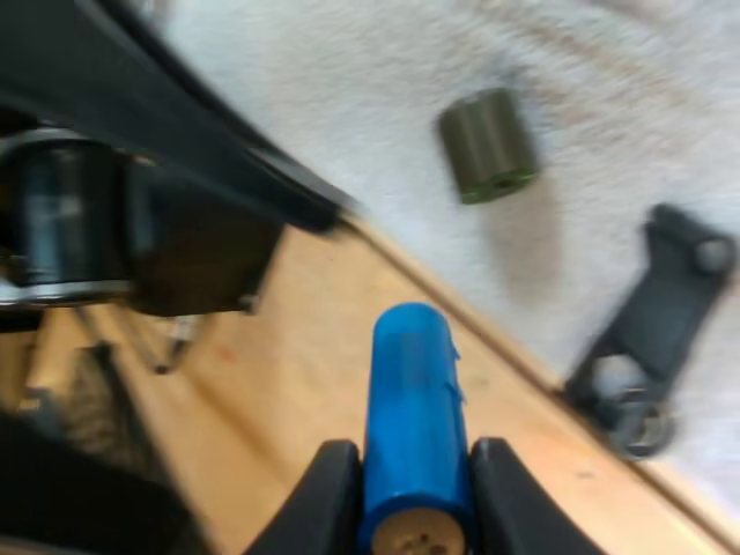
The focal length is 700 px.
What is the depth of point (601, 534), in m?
0.321
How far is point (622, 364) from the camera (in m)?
0.308
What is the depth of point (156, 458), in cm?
57.9
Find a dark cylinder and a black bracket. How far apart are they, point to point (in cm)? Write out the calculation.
Dark cylinder: pixel (488, 143), depth ~ 31.5 cm
Black bracket: pixel (653, 337), depth ~ 28.7 cm
Offset across the image ~ 10.5 cm
Depth offset = 31.5 - 28.7 = 2.8 cm
Distance = sqrt(offset across the image**2 + depth offset**2) = sqrt(10.5**2 + 2.8**2) = 10.9 cm
